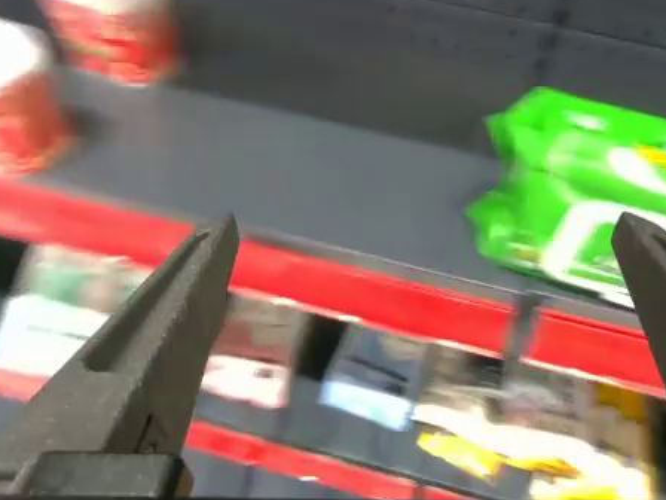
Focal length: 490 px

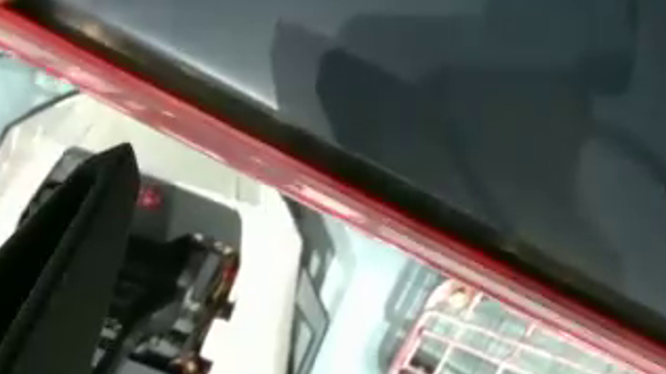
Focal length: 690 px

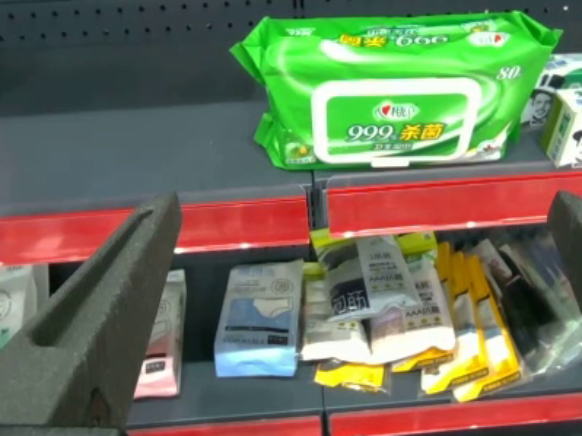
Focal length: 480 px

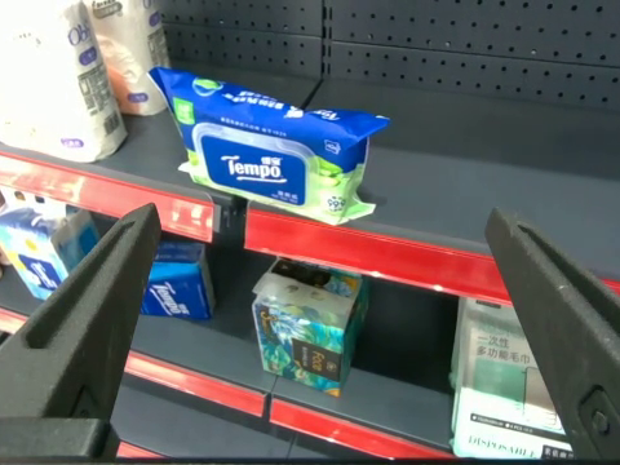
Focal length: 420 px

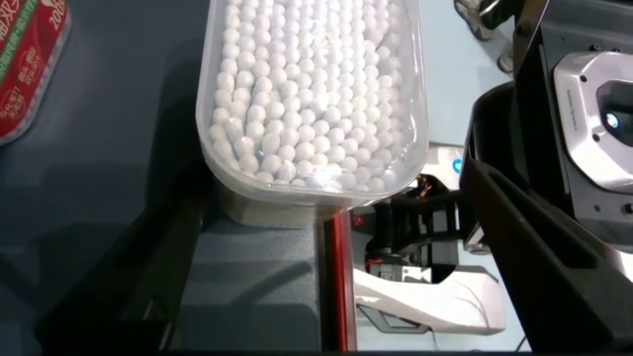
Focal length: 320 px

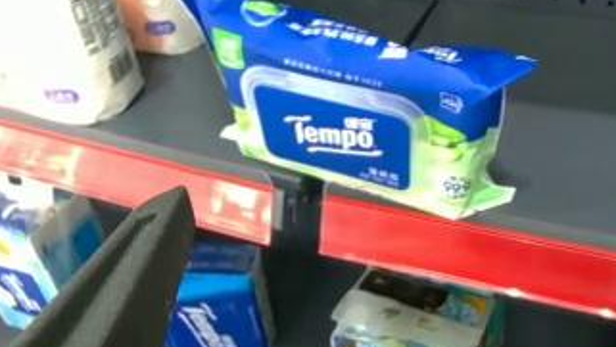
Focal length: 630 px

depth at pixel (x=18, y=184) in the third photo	374 millimeters
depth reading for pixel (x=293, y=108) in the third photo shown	290 millimeters
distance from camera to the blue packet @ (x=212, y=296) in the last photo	811 millimeters
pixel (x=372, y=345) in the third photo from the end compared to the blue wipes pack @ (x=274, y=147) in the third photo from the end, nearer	the blue wipes pack @ (x=274, y=147) in the third photo from the end
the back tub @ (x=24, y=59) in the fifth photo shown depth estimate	135 millimeters
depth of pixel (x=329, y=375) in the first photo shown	635 millimeters
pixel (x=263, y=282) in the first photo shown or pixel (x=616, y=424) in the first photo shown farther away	pixel (x=616, y=424) in the first photo shown
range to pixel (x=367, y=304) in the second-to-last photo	864 millimeters
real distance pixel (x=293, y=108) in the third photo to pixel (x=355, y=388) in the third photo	483 millimeters
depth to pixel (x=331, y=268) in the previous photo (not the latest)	168 millimeters
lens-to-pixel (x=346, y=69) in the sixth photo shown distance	369 millimeters
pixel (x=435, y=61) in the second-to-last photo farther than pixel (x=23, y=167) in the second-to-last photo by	1278 millimeters
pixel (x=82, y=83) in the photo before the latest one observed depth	155 millimeters
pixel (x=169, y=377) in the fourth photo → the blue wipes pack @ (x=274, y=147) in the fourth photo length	601 millimeters
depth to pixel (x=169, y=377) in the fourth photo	797 millimeters
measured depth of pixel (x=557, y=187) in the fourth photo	431 millimeters
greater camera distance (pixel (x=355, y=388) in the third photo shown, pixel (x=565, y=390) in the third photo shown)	pixel (x=355, y=388) in the third photo shown
